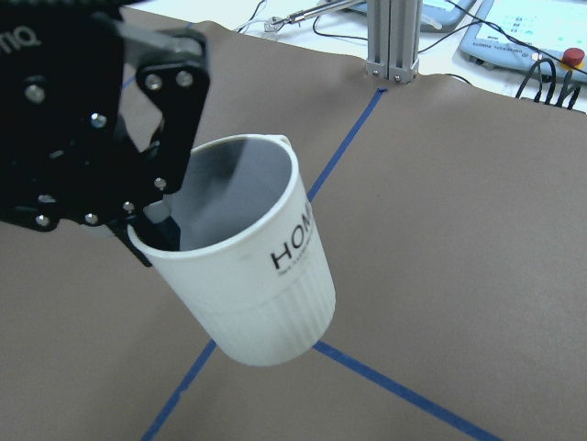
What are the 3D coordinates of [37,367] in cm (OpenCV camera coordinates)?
(-27.0, 15.6, 44.3)

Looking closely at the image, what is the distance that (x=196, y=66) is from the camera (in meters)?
0.142

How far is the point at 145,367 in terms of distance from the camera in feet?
1.391

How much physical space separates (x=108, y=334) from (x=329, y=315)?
1.007 feet

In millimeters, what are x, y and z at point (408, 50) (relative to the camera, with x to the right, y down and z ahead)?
(147, -218, 547)

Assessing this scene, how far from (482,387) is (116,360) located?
0.352m

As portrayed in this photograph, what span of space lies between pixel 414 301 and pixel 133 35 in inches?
14.11

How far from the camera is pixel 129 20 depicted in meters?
0.825

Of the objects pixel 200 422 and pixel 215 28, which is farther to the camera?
pixel 215 28

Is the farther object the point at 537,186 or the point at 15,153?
the point at 537,186

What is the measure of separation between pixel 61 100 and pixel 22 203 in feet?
0.189

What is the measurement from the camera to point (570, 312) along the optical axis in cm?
38.9

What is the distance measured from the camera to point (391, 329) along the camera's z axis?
1.337 feet

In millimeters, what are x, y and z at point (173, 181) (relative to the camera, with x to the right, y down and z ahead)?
(-50, -16, 177)

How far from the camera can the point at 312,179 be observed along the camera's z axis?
527mm

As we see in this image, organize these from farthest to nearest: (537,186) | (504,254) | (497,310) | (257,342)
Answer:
(537,186)
(504,254)
(497,310)
(257,342)

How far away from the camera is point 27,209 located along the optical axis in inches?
7.00

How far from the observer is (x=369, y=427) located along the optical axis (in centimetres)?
36.3

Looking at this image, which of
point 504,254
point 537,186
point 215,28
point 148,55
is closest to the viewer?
point 148,55

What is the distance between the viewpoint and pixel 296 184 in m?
0.193

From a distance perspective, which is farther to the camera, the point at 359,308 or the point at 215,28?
the point at 215,28

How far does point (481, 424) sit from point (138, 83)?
365 mm

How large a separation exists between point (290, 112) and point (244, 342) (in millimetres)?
435
